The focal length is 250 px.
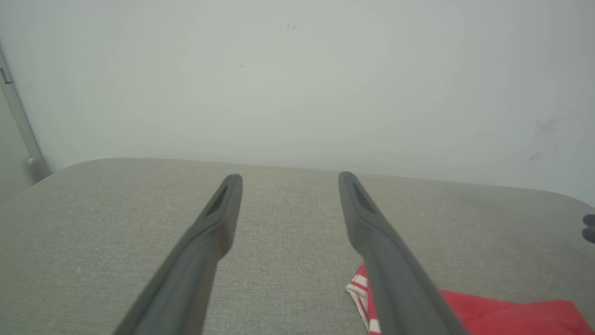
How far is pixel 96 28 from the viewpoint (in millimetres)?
511

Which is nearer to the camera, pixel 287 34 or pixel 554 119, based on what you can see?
pixel 287 34

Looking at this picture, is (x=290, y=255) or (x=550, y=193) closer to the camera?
(x=290, y=255)

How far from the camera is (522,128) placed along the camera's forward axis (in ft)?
2.106

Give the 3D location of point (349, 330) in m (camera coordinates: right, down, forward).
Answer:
(0.047, 0.146, 0.217)

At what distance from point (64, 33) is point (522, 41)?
104.4cm

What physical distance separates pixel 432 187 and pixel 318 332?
36.8 centimetres

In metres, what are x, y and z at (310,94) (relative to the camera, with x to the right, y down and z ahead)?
(0.032, -0.175, 0.586)

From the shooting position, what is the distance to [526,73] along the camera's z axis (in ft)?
1.876

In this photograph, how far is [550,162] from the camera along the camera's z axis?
27.42 inches

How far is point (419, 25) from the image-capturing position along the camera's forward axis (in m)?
0.518

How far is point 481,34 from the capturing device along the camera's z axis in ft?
1.737

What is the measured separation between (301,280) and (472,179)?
700 millimetres

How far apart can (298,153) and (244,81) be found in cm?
22.6

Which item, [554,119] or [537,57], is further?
[554,119]

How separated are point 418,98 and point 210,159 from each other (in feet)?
1.849

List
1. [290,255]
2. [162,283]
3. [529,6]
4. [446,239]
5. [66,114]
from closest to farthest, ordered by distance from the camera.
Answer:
[162,283], [290,255], [446,239], [529,6], [66,114]

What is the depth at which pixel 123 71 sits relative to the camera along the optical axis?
1.824 feet

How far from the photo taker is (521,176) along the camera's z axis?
0.718 meters

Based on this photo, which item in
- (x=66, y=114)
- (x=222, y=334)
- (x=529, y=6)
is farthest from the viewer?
(x=66, y=114)

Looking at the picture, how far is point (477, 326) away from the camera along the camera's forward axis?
21.4 cm

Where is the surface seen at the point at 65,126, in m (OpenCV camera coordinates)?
(-0.606, -0.106, 0.622)

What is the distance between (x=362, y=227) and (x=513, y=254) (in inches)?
14.61
